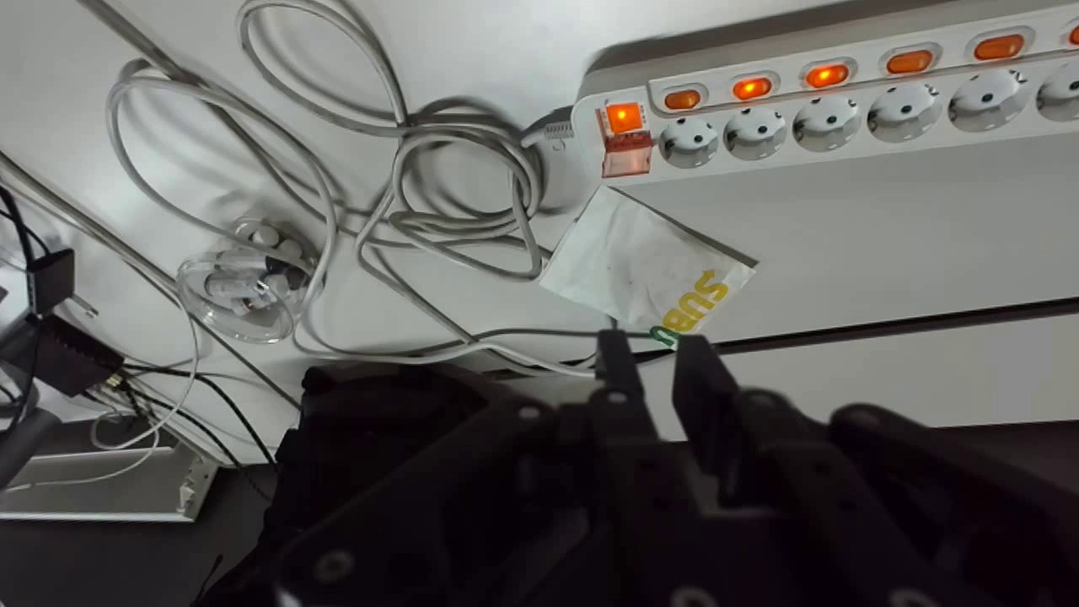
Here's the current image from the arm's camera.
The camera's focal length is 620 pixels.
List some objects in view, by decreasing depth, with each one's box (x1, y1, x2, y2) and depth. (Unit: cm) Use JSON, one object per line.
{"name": "black power adapter", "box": [0, 314, 124, 396], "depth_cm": 83.9}
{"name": "black power adapter", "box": [26, 249, 75, 315], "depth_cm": 72.8}
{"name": "white cable", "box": [237, 0, 592, 377], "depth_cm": 55.6}
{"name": "white power strip", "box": [572, 0, 1079, 185], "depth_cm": 34.4}

